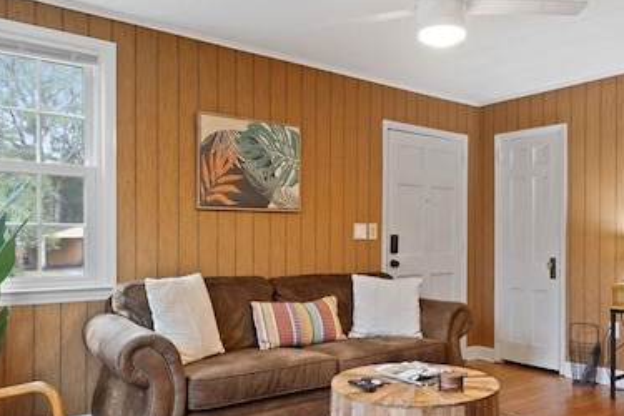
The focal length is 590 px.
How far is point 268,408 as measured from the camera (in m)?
3.16

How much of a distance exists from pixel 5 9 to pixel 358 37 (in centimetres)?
204

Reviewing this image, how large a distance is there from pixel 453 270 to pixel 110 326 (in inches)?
131

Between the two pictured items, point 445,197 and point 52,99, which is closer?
point 52,99

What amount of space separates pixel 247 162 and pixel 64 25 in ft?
4.39

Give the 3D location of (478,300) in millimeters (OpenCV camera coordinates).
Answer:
(1654, 915, 5635)

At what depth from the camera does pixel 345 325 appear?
4.25m

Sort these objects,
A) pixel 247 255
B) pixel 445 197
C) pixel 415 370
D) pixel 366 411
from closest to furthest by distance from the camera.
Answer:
pixel 366 411 → pixel 415 370 → pixel 247 255 → pixel 445 197

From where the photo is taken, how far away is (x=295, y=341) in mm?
3761

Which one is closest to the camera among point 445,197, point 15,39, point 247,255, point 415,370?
point 415,370

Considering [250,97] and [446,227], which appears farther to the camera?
[446,227]

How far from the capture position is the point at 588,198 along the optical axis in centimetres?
473

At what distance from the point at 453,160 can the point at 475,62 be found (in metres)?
1.27

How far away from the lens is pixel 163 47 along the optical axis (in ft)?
13.3

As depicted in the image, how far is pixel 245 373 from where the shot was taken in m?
3.08

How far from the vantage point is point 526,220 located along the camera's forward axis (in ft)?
17.2

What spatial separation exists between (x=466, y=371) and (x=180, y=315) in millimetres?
1630

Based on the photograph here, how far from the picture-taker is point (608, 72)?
15.1ft

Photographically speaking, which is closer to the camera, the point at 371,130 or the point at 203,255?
the point at 203,255

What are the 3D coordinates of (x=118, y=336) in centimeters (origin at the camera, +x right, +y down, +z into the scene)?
(-93, 64, 298)

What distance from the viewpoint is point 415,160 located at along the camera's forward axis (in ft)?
17.3

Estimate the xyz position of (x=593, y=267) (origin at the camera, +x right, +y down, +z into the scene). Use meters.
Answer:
(2.36, 0.49, 4.66)

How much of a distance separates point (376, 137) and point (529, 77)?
137 cm
